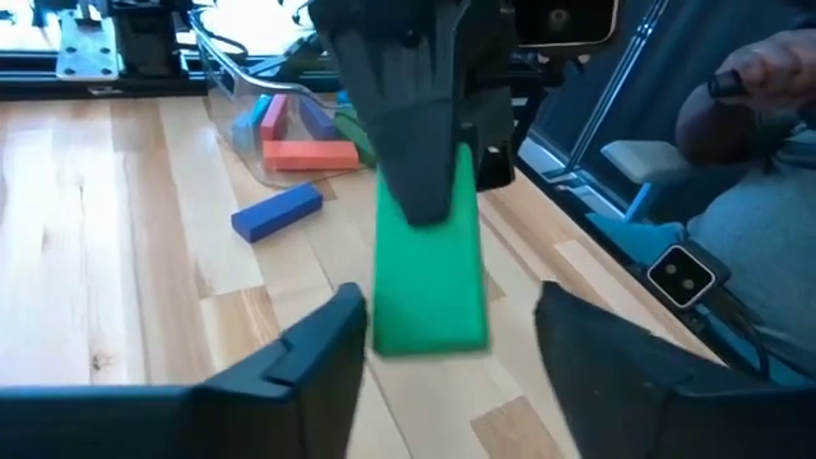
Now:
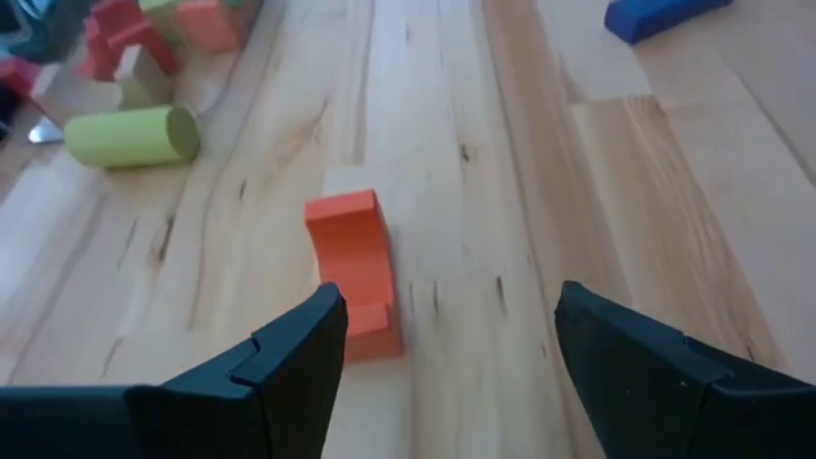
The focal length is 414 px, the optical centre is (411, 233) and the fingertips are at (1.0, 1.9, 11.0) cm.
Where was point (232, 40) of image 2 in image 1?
out of view
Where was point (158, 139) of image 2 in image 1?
out of view
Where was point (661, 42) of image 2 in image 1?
[273, 240]
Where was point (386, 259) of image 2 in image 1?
out of view
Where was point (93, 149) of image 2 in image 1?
out of view
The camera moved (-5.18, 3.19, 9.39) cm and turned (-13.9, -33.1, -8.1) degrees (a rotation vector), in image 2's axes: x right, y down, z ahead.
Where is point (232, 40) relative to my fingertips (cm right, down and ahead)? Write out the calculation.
In image 1: out of view, so can't triangulate
Estimated depth ≈ 28.2 cm
Right of the camera ≈ -12.3 cm
Down from the camera ≈ -13.3 cm
From the fingertips = (right, down, depth) - fingertips = (-12.3, -13.3, 28.2) - (1.0, 1.9, 11.0) = (-13.3, -15.2, 17.2) cm
Would the fingertips close on that exact spot? no
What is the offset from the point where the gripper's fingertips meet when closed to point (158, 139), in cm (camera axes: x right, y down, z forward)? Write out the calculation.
In image 1: out of view, so can't triangulate
Estimated depth ≈ 21.7 cm
Right of the camera ≈ -13.4 cm
Down from the camera ≈ -5.0 cm
From the fingertips = (right, down, depth) - fingertips = (-13.4, -5.0, 21.7) - (1.0, 1.9, 11.0) = (-14.4, -6.9, 10.7) cm
Would the fingertips close on that exact spot? no
